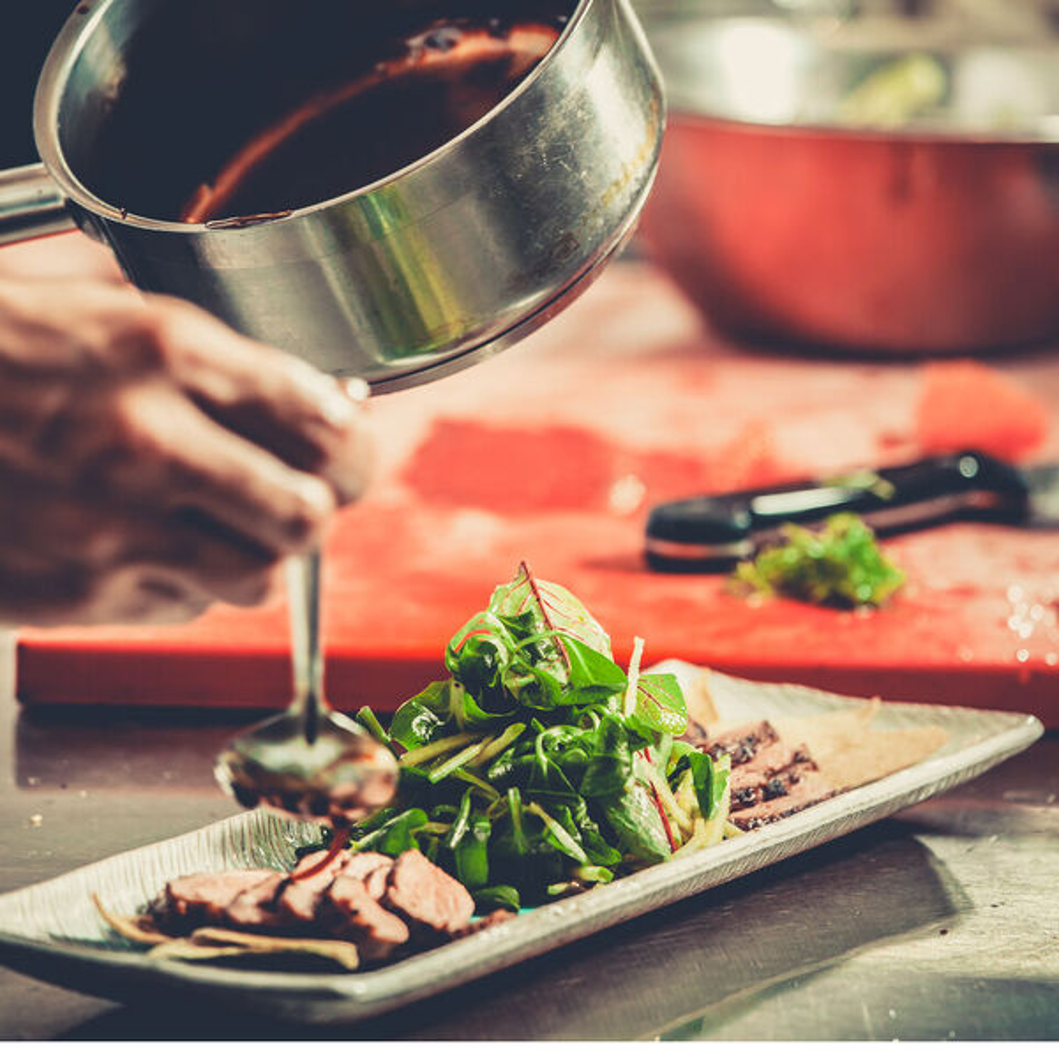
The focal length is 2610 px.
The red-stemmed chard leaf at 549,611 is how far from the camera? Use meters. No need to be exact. 0.78
